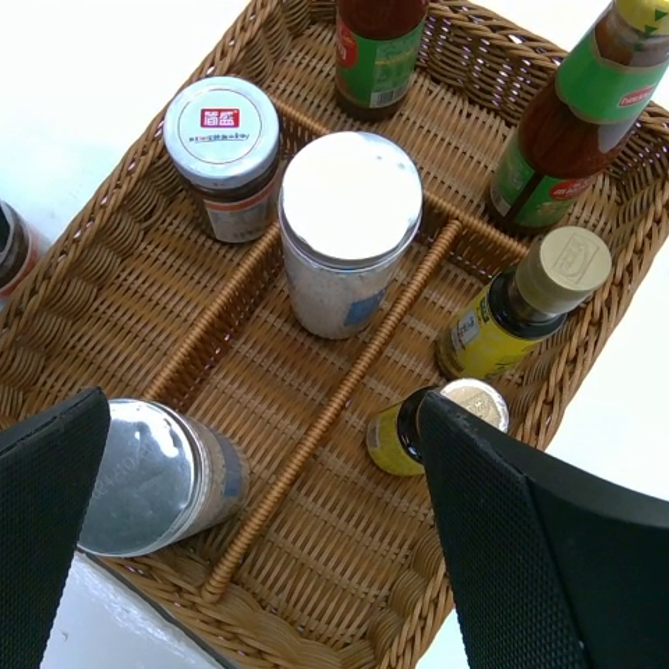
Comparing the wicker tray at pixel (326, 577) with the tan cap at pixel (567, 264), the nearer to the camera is the tan cap.
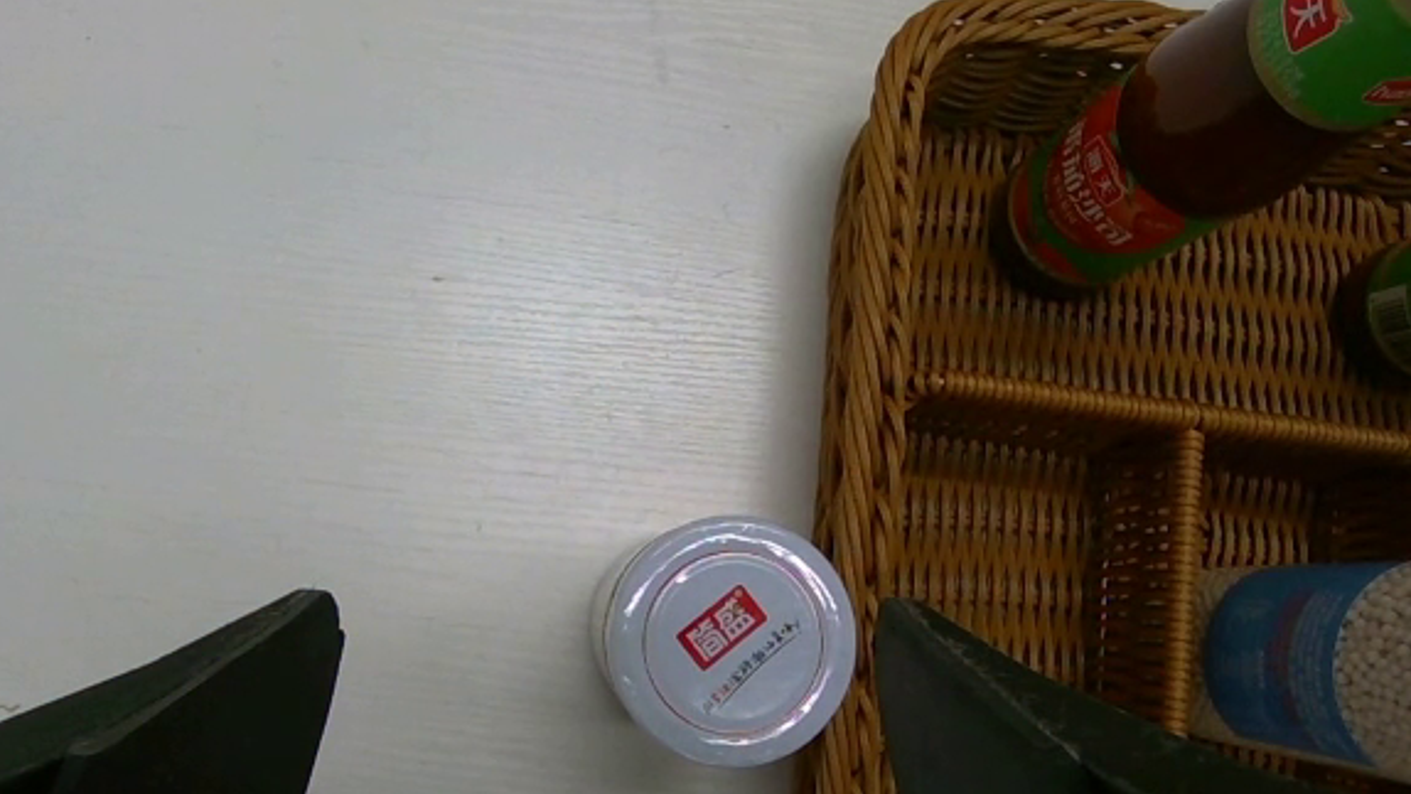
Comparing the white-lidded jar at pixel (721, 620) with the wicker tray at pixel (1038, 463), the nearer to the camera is the white-lidded jar.
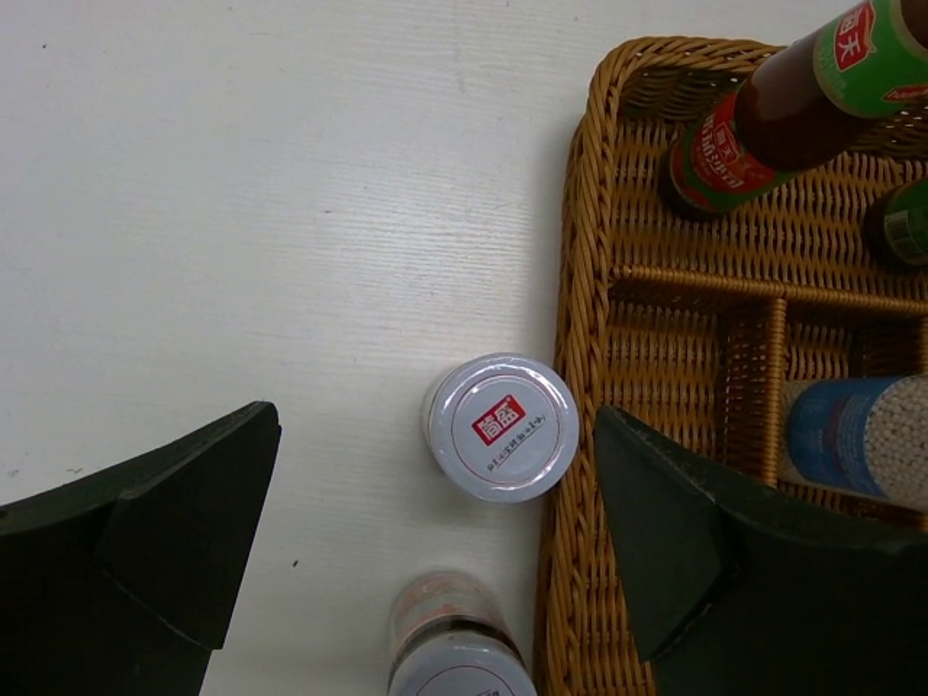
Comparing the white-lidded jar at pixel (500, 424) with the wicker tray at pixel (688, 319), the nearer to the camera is the white-lidded jar.
